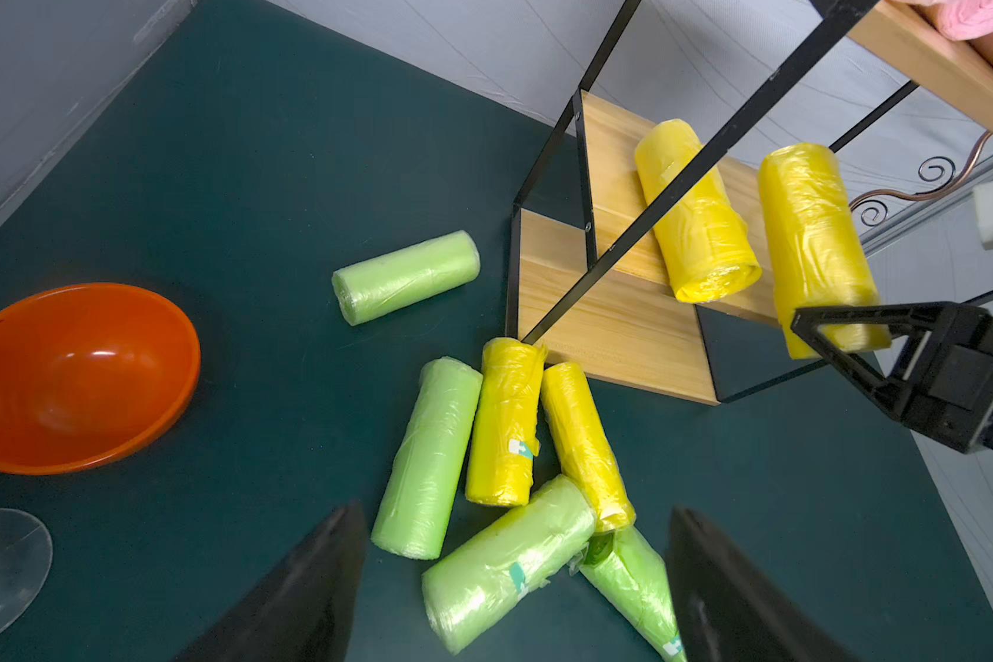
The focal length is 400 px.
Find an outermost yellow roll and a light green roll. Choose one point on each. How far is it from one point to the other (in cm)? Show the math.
Outermost yellow roll: pixel (819, 264), depth ≈ 26.4 cm
Light green roll: pixel (415, 509), depth ≈ 28.6 cm
Difference across the image ≈ 32.0 cm
Depth difference = 28.6 − 26.4 = 2.2 cm
Straight-line distance = √(difference across the image² + depth difference²) = √(32.0² + 2.2²) = 32.1 cm
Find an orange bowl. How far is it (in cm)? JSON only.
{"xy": [78, 367], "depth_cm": 26.2}
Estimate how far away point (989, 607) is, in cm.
52.7
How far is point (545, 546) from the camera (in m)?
0.299
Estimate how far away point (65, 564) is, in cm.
23.6
